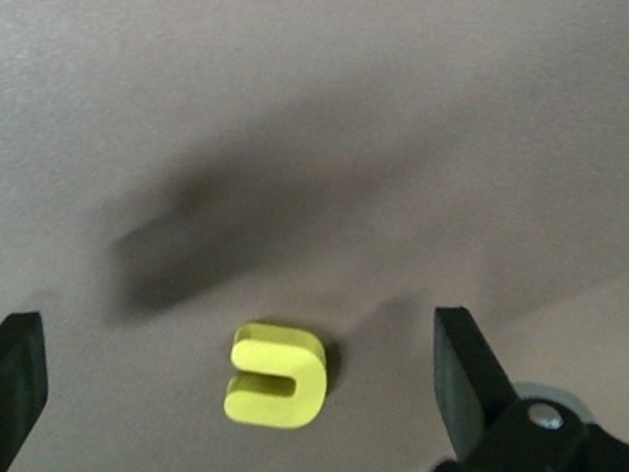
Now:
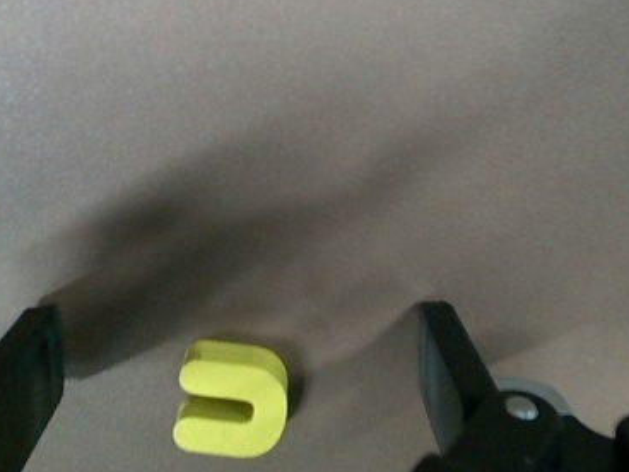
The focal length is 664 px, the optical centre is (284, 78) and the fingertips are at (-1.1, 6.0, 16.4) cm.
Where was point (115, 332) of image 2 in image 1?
[171, 311]
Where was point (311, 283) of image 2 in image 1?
[346, 267]
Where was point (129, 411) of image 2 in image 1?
[183, 384]
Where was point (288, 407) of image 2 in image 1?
[327, 382]
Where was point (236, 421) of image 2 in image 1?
[280, 395]
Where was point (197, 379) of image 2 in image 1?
[246, 357]
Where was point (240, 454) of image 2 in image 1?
[283, 424]
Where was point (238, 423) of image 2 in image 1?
[282, 397]
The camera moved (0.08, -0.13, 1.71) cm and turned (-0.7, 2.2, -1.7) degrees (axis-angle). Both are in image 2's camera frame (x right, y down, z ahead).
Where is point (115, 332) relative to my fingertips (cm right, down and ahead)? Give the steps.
In image 1: (171, 311)
Lens distortion: small
Corrected for the turn = (171, 311) rotated by (0.7, -2.2, 1.7) degrees = (138, 300)
Parallax in y = 300 - 332 = -32 px
Pixels from centre = 300 - 78 = 222 px
Depth = (focal length * move down - pixels from centre * move ahead) / parallax = (664 * (-0.13) - 222 * 1.71) / (-32) = (-86.32 - 379.62) / (-32) = -465.94 / (-32) = 14.6 cm
Right of the camera = (x - centre x) * depth / focal length = (115 - 284) * 14.6 / 664 = -3.7 cm
Down from the camera = (y - centre y) * depth / focal length = (332 - 78) * 14.6 / 664 = 5.6 cm
Offset = (right, down, depth) - fingertips = (-3.7, 5.6, 14.6) - (-1.1, 6.0, 16.4) = (-2.6, -0.4, -1.8) cm
Would closing now pinch that exact spot? maybe
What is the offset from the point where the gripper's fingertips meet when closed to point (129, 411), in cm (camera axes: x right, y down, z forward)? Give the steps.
In image 1: (183, 384)
Lens distortion: small
Corrected for the turn = (183, 384) rotated by (0.7, -2.2, 1.7) degrees = (148, 373)
Parallax in y = 373 - 411 = -38 px
Pixels from centre = 373 - 78 = 295 px
Depth = (focal length * move down - pixels from centre * move ahead) / parallax = (664 * (-0.13) - 295 * 1.71) / (-38) = (-86.32 - 504.45) / (-38) = -590.77 / (-38) = 15.5 cm
Right of the camera ≈ -3.7 cm
Down from the camera ≈ 7.9 cm
Offset = (right, down, depth) - fingertips = (-3.7, 7.9, 15.5) - (-1.1, 6.0, 16.4) = (-2.6, 1.9, -0.9) cm
Would closing now pinch that exact spot? maybe
